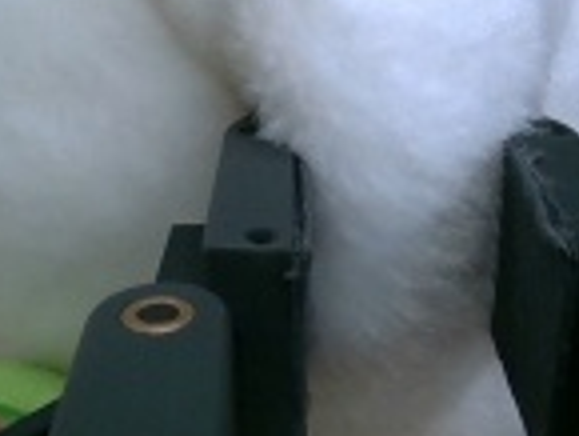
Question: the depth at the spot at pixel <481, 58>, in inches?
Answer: 3.6 in or so.

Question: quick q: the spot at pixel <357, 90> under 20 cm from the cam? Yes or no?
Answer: yes

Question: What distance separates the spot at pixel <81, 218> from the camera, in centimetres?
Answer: Estimated at 10.6 cm.

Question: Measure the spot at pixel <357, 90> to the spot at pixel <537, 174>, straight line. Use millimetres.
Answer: Roughly 20 mm.

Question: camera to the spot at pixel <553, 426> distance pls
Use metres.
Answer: 0.082 m.

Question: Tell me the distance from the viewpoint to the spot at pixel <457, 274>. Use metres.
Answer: Estimated at 0.097 m.

